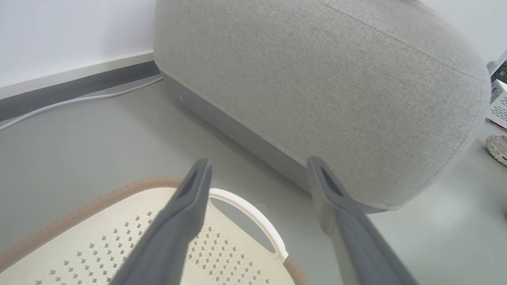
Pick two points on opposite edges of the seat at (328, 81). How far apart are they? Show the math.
Actual size: about 53.2 cm
Endpoints: (155, 13), (474, 139)
Size in the image = sqrt((474 - 155)^2 + (139 - 13)^2) = 343 px
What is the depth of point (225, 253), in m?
0.268
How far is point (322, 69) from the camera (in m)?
0.312
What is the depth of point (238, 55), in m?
0.367
